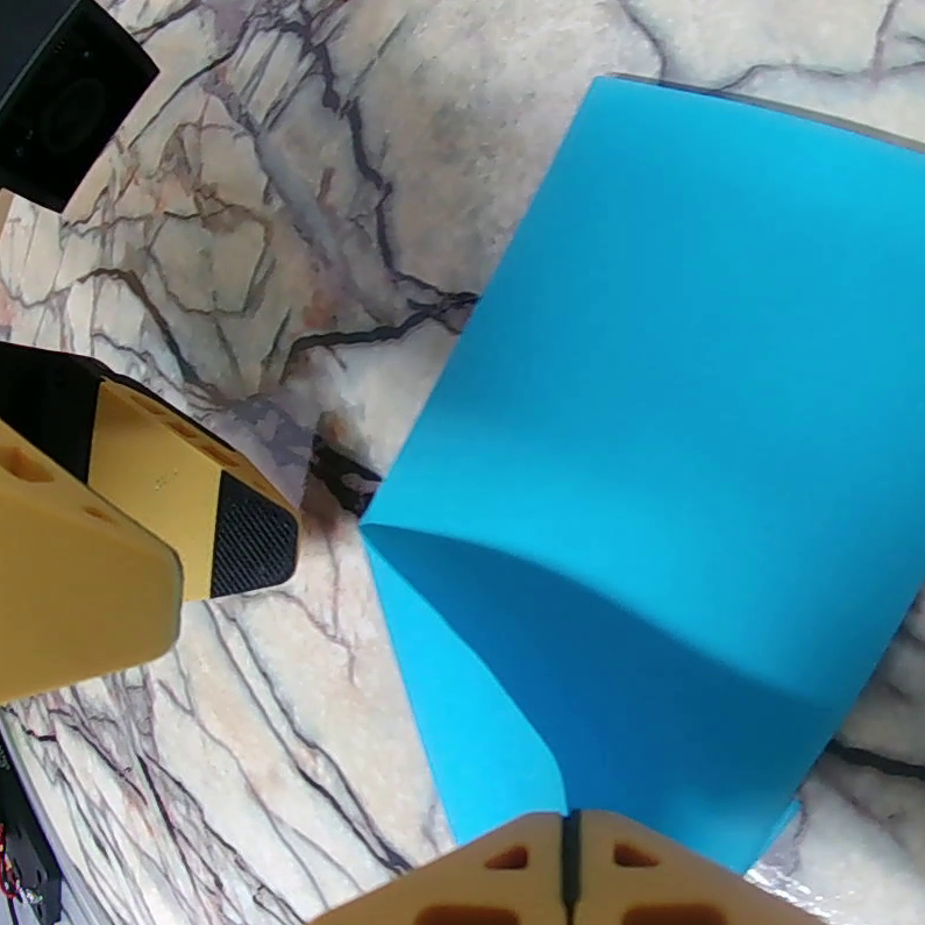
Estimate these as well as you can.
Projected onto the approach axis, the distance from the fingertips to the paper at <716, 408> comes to 2 inches.
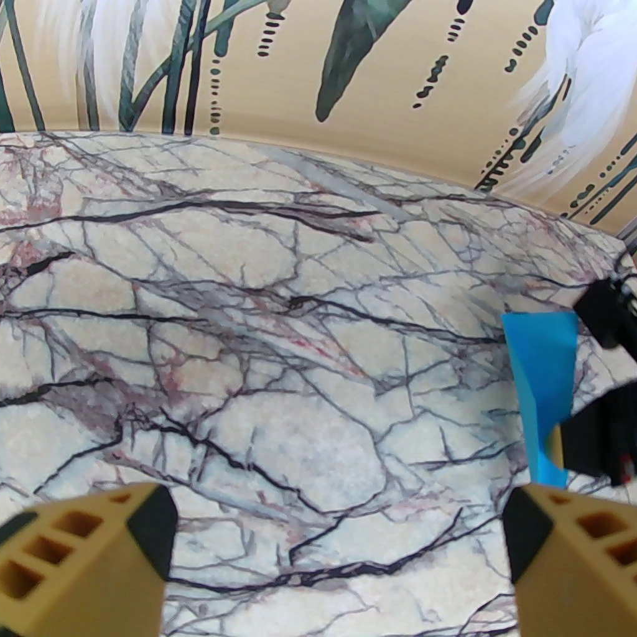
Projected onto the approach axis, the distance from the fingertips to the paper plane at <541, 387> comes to 6 inches.
